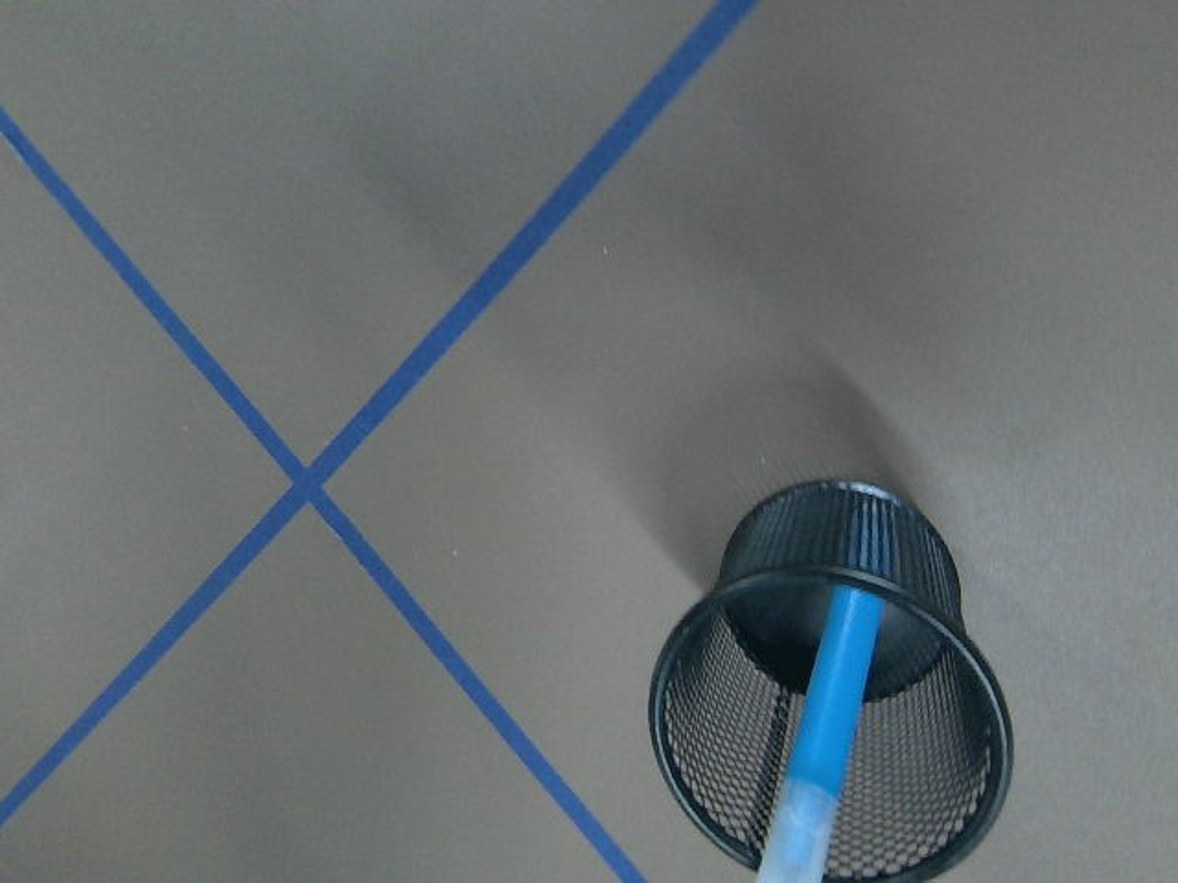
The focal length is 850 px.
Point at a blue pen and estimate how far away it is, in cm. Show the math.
Location: (836, 681)
Edges: (797, 733), (852, 746)
Size in pixels = sqrt((852 - 797)**2 + (746 - 733)**2) = 57 px
Actual size ~ 1.5 cm
Distance = focal length * actual size / size in pixels = 850 * 1.5 / 57 = 22.4 cm
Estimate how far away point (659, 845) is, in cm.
35.3
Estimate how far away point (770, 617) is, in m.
0.315
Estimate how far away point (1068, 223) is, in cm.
26.3
